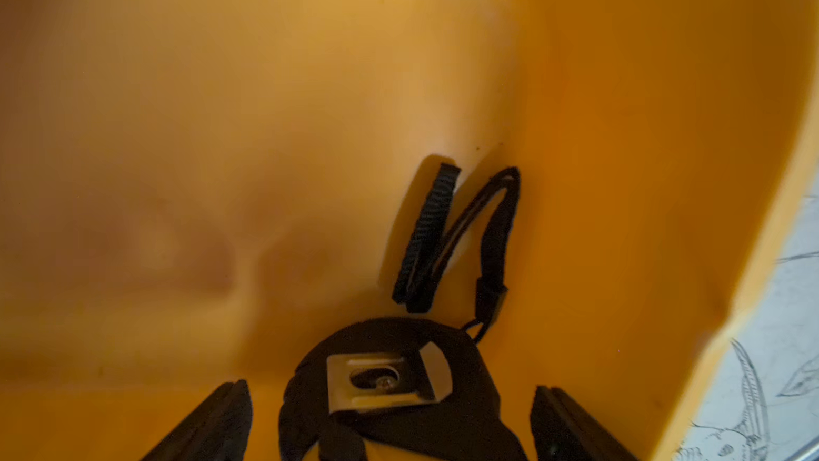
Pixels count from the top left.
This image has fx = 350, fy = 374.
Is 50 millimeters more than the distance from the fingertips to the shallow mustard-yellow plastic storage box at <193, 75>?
Nope
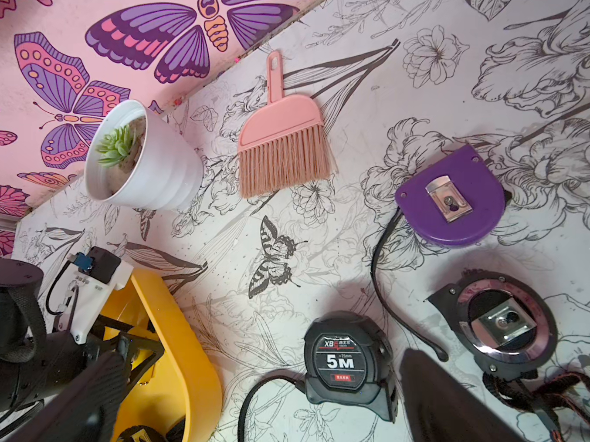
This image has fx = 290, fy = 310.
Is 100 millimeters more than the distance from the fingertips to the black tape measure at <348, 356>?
Nope
